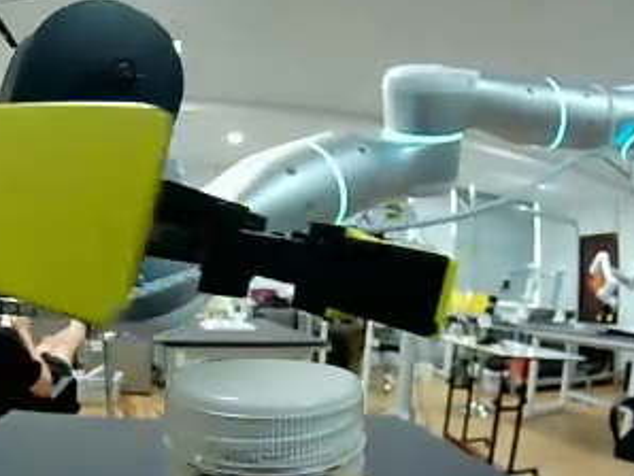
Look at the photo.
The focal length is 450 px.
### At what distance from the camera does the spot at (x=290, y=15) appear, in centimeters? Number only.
253.2

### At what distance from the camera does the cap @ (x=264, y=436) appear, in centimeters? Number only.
7.5

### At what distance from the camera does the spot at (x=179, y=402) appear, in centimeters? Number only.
7.9

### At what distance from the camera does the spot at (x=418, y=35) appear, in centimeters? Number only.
265.2

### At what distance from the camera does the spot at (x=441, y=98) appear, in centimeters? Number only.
51.8

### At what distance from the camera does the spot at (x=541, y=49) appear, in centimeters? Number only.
255.2

